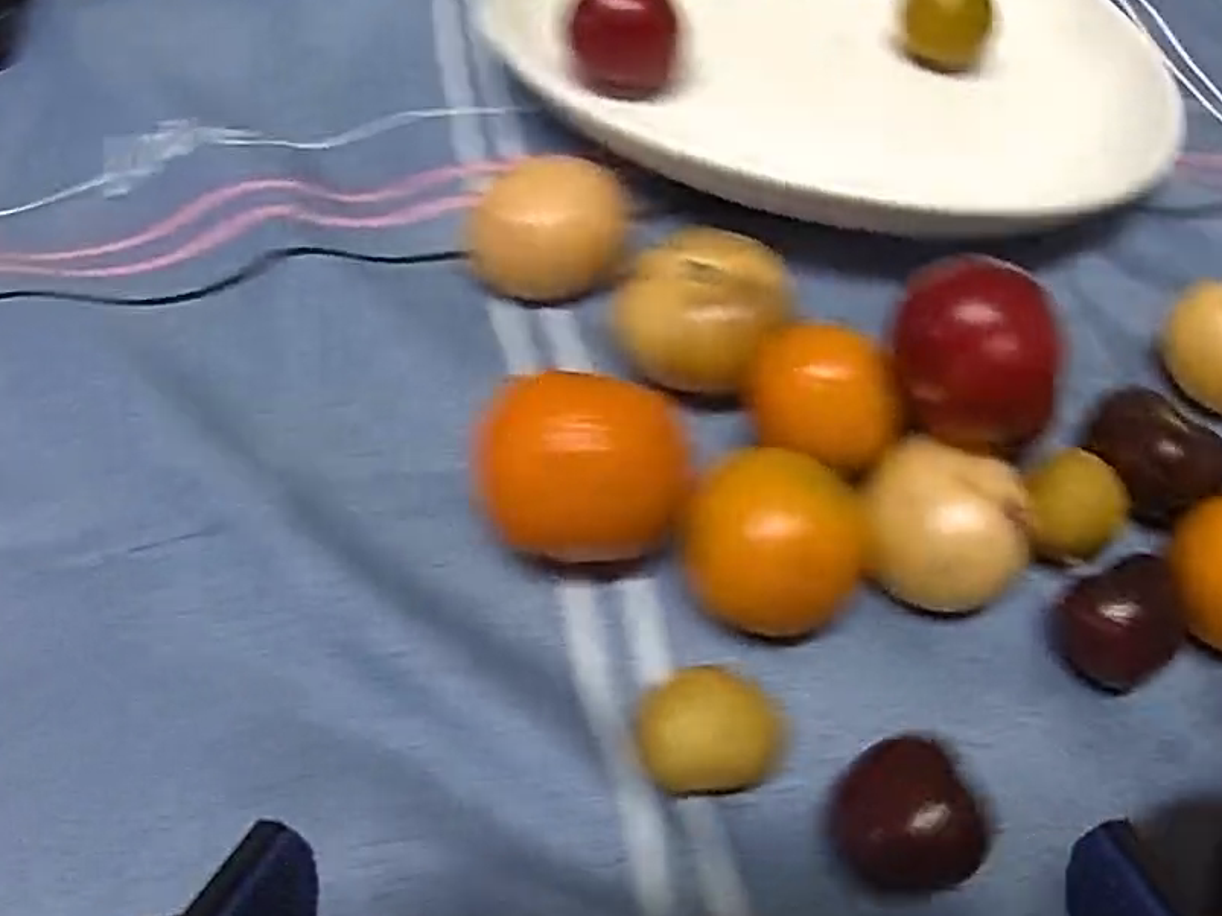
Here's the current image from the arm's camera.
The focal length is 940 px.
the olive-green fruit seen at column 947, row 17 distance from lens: 29.3 cm
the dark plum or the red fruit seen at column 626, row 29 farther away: The red fruit
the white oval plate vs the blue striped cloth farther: The white oval plate
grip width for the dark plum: 2.9 cm
